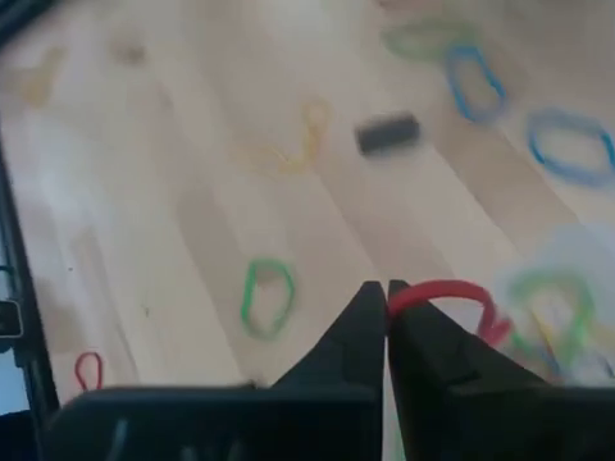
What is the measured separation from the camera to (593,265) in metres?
0.268

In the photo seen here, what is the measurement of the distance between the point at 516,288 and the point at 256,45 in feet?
1.125

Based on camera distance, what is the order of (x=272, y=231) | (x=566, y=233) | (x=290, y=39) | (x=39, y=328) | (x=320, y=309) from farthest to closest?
(x=39, y=328) → (x=290, y=39) → (x=272, y=231) → (x=320, y=309) → (x=566, y=233)

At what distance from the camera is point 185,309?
1.272ft

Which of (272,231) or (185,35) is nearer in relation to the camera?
(272,231)

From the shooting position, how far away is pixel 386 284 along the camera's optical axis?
0.307 feet

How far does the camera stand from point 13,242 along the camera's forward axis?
0.497 m

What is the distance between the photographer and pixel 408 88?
0.356 m

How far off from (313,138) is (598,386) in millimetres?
288

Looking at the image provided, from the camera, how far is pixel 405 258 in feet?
1.052

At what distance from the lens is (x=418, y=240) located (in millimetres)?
320

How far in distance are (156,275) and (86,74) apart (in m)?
0.293

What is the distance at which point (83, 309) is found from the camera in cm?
43.5

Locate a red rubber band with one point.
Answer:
[442, 291]

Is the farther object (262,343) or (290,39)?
(290,39)

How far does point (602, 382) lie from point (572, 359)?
21 millimetres

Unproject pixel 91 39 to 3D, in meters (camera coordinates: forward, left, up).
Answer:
(0.546, 0.272, 0.242)

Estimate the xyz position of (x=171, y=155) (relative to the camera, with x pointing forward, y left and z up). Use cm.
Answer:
(44.3, 14.0, 7.7)
